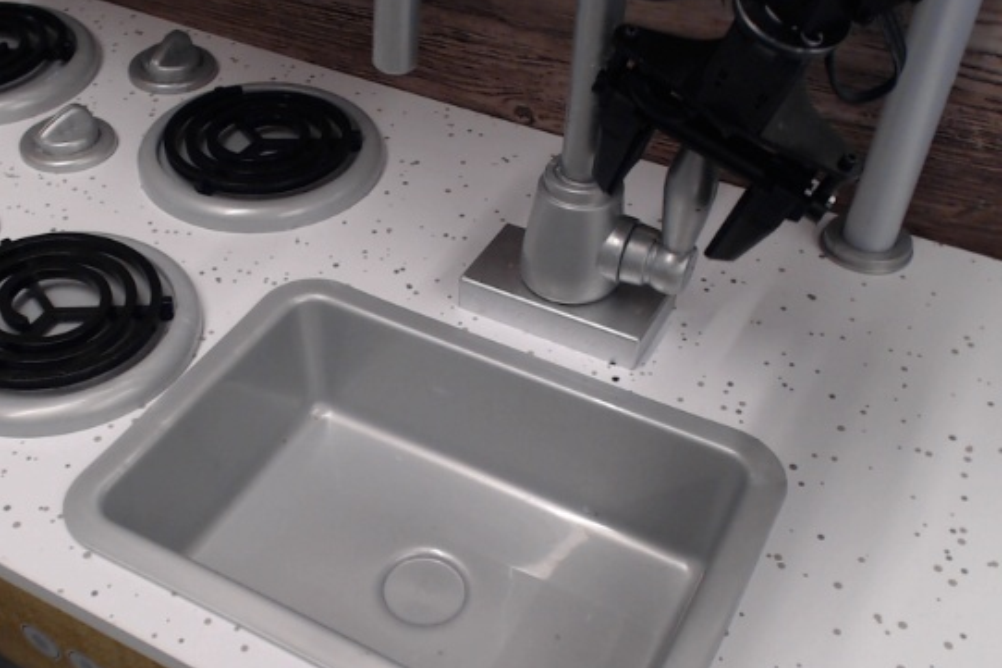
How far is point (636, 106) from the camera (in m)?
0.424
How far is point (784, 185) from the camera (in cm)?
41.4
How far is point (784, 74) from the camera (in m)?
0.380
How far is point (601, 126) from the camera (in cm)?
43.5
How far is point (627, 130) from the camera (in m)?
0.430
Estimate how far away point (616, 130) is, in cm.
43.3
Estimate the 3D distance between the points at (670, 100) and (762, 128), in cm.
4.1
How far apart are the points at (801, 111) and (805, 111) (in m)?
0.002
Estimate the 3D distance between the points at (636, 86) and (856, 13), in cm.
8.9
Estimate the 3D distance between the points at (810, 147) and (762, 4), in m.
0.061
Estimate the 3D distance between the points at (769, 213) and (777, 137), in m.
0.031
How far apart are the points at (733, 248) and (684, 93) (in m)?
0.071
